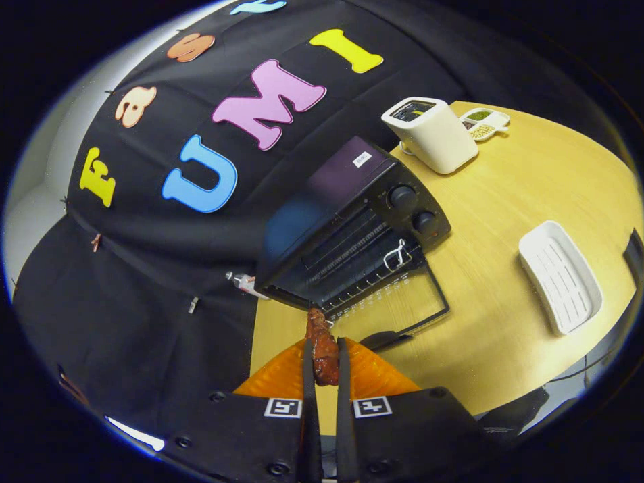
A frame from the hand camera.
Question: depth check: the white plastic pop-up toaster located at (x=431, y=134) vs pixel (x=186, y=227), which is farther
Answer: pixel (x=186, y=227)

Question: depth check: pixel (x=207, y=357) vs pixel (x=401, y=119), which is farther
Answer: pixel (x=207, y=357)

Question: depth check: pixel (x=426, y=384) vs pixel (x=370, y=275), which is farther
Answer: pixel (x=370, y=275)

